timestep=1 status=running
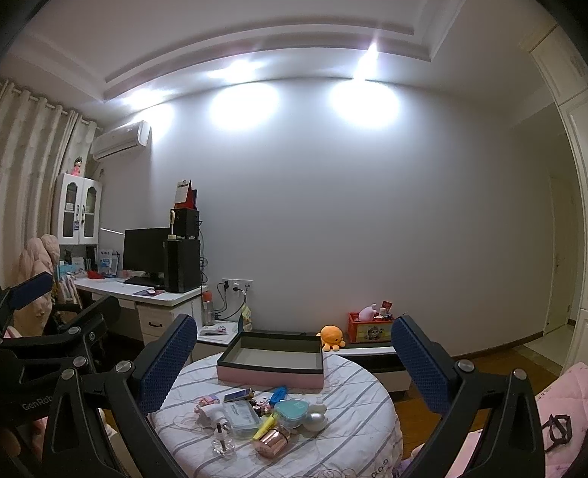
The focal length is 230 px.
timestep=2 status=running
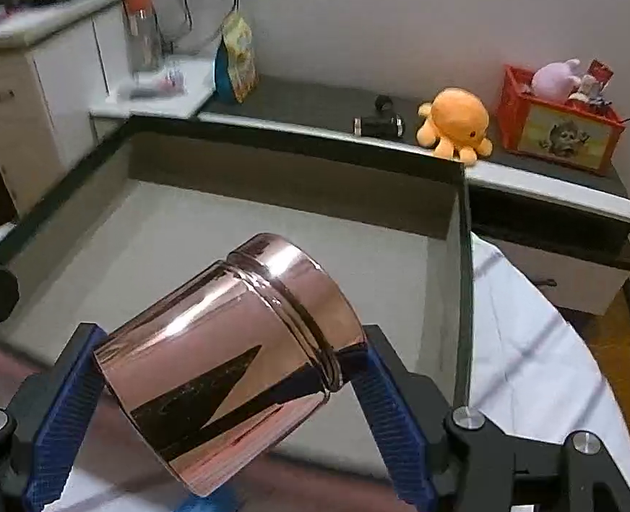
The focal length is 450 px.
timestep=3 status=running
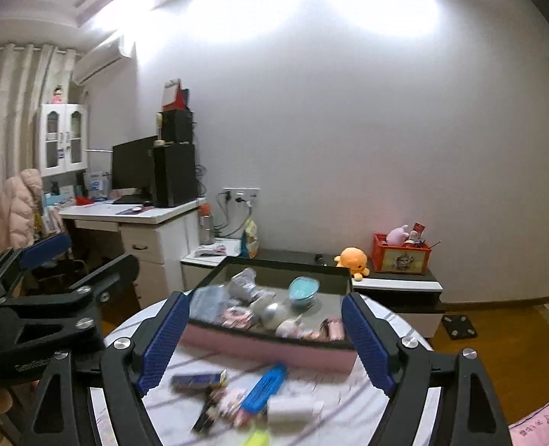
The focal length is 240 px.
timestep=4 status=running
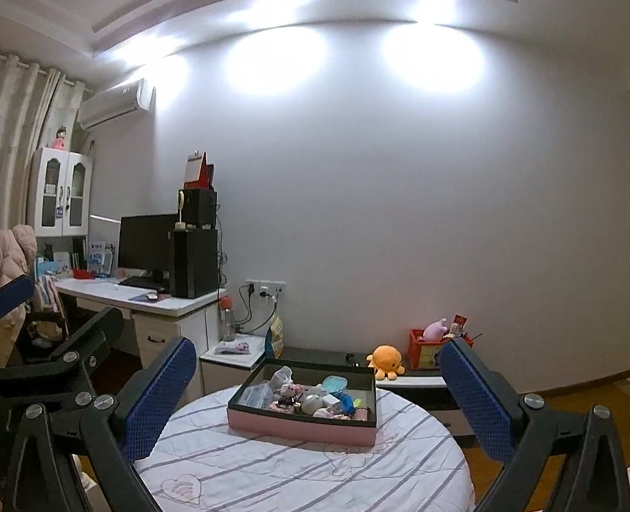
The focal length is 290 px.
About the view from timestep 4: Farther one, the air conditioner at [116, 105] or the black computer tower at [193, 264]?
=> The air conditioner.
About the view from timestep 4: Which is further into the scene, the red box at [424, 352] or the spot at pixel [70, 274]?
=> The spot at pixel [70, 274].
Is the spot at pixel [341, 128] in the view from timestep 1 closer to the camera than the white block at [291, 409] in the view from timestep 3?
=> No.
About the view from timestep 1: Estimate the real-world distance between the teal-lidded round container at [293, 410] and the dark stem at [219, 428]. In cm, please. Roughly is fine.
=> 14cm.
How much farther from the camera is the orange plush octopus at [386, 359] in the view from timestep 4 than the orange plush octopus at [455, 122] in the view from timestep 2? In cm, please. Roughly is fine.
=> 36cm.
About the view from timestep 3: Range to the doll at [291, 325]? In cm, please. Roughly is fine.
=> 32cm.
